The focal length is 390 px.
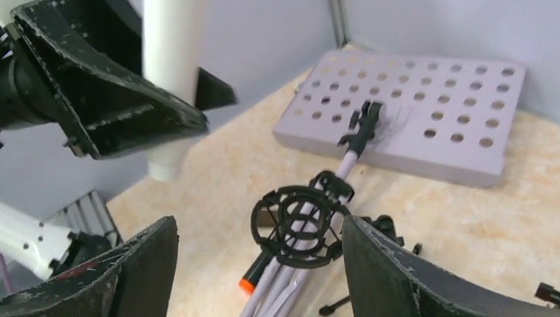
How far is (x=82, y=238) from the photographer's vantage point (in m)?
0.545

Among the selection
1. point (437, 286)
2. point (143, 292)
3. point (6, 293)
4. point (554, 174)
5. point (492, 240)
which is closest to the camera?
point (437, 286)

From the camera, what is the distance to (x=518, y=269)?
51.3cm

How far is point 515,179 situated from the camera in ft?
2.003

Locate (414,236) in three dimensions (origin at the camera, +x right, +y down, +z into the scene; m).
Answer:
(0.202, 0.117, 0.585)

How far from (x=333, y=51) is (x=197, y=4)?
721 mm

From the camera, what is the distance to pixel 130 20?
0.266 meters

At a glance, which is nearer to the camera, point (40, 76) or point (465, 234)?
point (40, 76)

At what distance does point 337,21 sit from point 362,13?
0.261 ft

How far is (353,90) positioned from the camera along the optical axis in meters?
0.786

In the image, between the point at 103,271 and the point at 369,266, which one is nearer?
the point at 103,271

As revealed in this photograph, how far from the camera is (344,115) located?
0.748 m

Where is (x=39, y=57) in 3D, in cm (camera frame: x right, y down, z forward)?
(-14.2, -6.0, 22.5)

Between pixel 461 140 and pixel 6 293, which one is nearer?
pixel 461 140

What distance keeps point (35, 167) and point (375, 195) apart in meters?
0.661

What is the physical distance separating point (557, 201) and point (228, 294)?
0.506 meters

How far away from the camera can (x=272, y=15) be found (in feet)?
3.002

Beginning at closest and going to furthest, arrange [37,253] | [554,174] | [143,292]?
[143,292] → [37,253] → [554,174]

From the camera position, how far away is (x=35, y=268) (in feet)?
1.669

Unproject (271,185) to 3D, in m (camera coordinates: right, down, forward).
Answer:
(-0.016, 0.050, 0.735)

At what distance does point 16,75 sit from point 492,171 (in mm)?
594

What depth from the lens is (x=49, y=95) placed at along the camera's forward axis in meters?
0.239

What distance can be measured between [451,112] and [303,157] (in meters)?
0.275
